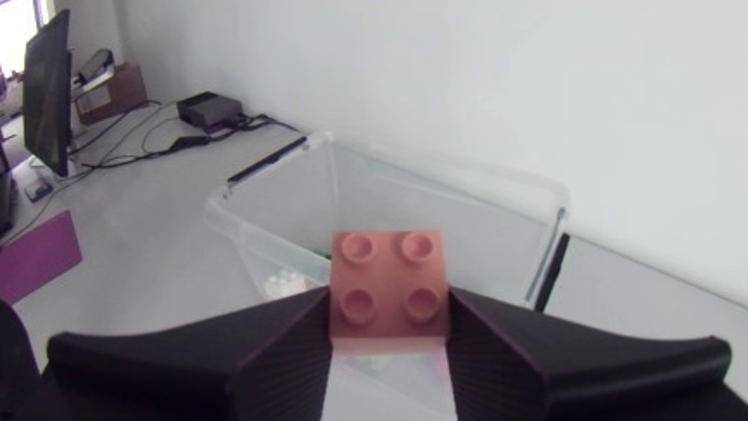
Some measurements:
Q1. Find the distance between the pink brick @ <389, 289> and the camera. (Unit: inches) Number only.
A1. 4.2

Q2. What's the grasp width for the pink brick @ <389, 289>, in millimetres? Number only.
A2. 32

